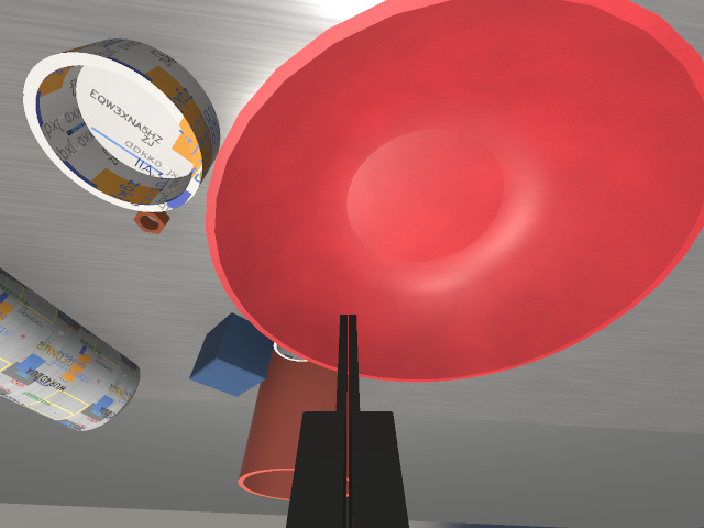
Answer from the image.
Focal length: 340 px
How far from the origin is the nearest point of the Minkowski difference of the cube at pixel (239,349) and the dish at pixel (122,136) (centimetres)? Approximately 9.6 cm.
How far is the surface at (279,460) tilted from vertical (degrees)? Approximately 0°.
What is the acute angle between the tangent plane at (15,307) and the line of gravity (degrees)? Approximately 6°.
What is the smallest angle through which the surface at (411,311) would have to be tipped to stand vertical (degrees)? Approximately 46°.
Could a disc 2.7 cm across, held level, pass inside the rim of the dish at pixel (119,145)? Yes.
